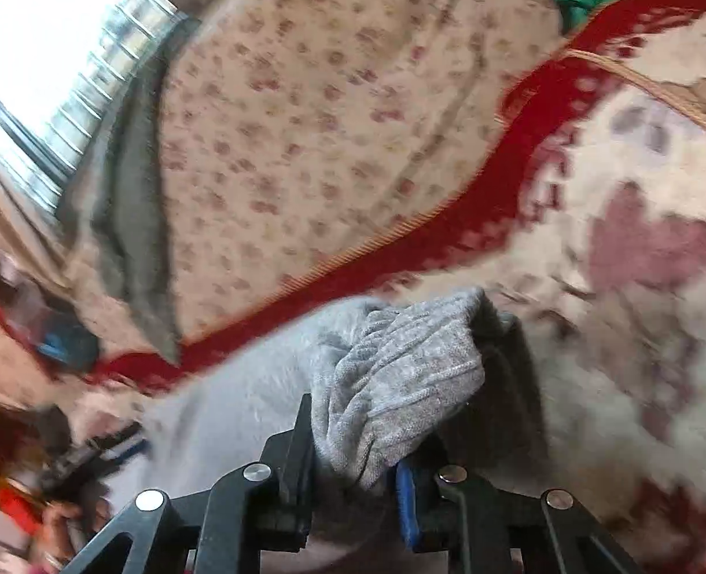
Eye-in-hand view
Distance of point (154, 525) from the lens? [mm] Just the number.
54
What's the depth of point (530, 555) in this frame? [mm] Just the number.
56
please estimate depth for point (80, 452)
[mm] Just the number.
283
Which one is deeper in the image, point (500, 248) or point (444, 176)?
point (444, 176)
From the camera's point of view, is point (191, 508) or point (423, 168) farther away?
point (423, 168)
